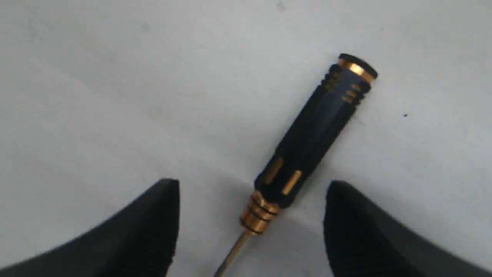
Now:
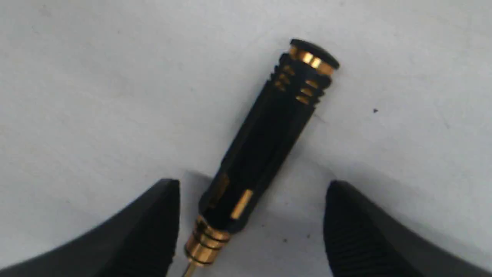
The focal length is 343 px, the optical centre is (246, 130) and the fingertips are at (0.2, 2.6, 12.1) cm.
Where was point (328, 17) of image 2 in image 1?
[369, 40]
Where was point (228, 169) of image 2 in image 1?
[283, 152]
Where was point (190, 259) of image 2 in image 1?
[244, 227]
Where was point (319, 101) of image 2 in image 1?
[360, 103]
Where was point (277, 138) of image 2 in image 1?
[324, 129]
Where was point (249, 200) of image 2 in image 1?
[298, 180]
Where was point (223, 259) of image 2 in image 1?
[272, 230]
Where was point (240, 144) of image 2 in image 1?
[294, 133]
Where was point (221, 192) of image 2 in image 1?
[275, 170]
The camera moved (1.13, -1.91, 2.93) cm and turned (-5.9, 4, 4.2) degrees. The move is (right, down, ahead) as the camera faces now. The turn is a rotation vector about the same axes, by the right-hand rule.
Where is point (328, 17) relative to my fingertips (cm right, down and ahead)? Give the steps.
Match in image 1: (369, 40)
Lens distortion: small
With the camera's turn undone = (369, 40) rotated by (5.9, -4, -4.2) degrees = (338, -5)
Parallax in y = -5 − 17 = -22 px
Pixels from centre = -5 − 130 = -135 px
Depth = (focal length × move down − pixels from centre × move ahead) ÷ parallax = (343 × (-1.91) − (-135) × 2.93) ÷ (-22) = (-655.13 − (-395.55)) ÷ (-22) = -259.58 ÷ (-22) = 11.8 cm
Right of the camera = (x − centre x) × depth ÷ focal length = (328 − 246) × 11.8 ÷ 343 = 2.8 cm
Down from the camera = (y − centre y) × depth ÷ focal length = (17 − 130) × 11.8 ÷ 343 = -3.9 cm
From the fingertips = (right, down, depth) − fingertips = (2.8, -3.9, 11.8) − (0.2, 2.6, 12.1) = (2.6, -6.5, -0.3) cm
Between the fingers? no
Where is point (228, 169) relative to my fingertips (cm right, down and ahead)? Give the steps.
Match in image 1: (283, 152)
Lens distortion: small
With the camera's turn undone = (283, 152) rotated by (5.9, -4, -4.2) degrees = (259, 115)
Parallax in y = 115 − 169 = -54 px
Pixels from centre = 115 − 130 = -15 px
Depth = (focal length × move down − pixels from centre × move ahead) ÷ parallax = (343 × (-1.91) − (-15) × 2.93) ÷ (-54) = (-655.13 − (-43.95)) ÷ (-54) = -611.18 ÷ (-54) = 11.3 cm
Right of the camera = (x − centre x) × depth ÷ focal length = (228 − 246) × 11.3 ÷ 343 = -0.6 cm
Down from the camera = (y − centre y) × depth ÷ focal length = (169 − 130) × 11.3 ÷ 343 = 1.3 cm
From the fingertips = (right, down, depth) − fingertips = (-0.6, 1.3, 11.3) − (0.2, 2.6, 12.1) = (-0.8, -1.3, -0.8) cm
Between the fingers? maybe
